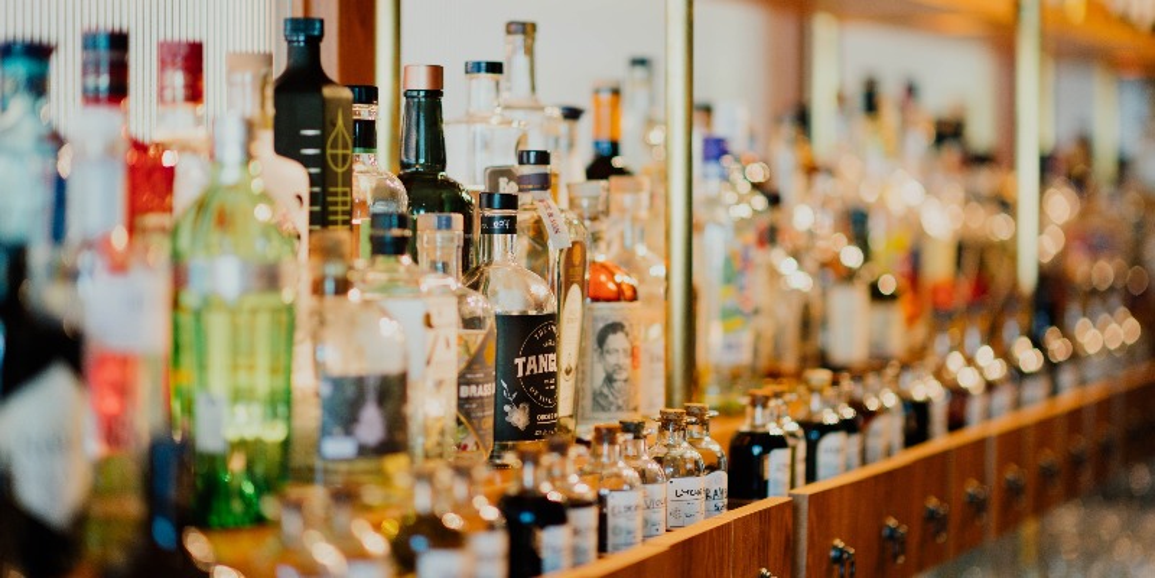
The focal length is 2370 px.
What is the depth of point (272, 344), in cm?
168.7
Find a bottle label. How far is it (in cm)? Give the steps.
Pixel: (477, 390)
Opposite edges: (475, 451), (477, 331)
Apparent span = √((477 − 475)² + (451 − 331)²) = 120 px
Physical span ≈ 9.6 cm
Distance from the camera = focal length × physical span ÷ apparent span = 2370 × 9.6 ÷ 120 = 189.6 cm
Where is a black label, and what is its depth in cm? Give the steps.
Pixel: (526, 377)
Opposite edges: (523, 440), (529, 315)
Apparent span = √((529 − 523)² + (440 − 315)²) = 125 px
Physical span ≈ 10.4 cm
Distance from the camera = focal length × physical span ÷ apparent span = 2370 × 10.4 ÷ 125 = 197.2 cm
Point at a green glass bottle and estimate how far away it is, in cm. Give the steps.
Pixel: (233, 335)
Opposite edges: (230, 116), (236, 526)
Apparent span = √((236 − 230)² + (526 − 116)²) = 410 px
Physical span ≈ 29.1 cm
Distance from the camera = focal length × physical span ÷ apparent span = 2370 × 29.1 ÷ 410 = 168.2 cm
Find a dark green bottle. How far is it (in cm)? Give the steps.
Pixel: (430, 155)
Opposite edges: (412, 65), (465, 269)
Apparent span = √((465 − 412)² + (269 − 65)²) = 211 px
Physical span ≈ 18.1 cm
Distance from the camera = focal length × physical span ÷ apparent span = 2370 × 18.1 ÷ 211 = 203.3 cm
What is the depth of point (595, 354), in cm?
221.0
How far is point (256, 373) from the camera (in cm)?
168.1
